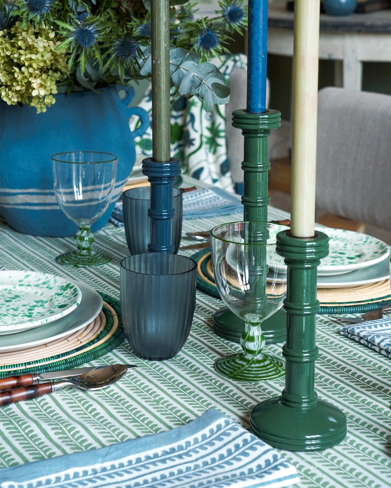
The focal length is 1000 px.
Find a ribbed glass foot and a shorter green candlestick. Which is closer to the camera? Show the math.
Ribbed glass foot: pixel (250, 367), depth ≈ 103.0 cm
Shorter green candlestick: pixel (300, 357), depth ≈ 89.7 cm
Comparison: 89.7 < 103.0
Closer to the camera: shorter green candlestick
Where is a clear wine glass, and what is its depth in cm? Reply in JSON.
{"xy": [248, 292], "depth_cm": 99.0}
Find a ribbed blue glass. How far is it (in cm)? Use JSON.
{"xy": [157, 302], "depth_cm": 102.0}
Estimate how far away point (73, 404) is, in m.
0.971
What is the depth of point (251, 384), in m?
1.009
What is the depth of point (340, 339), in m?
1.109
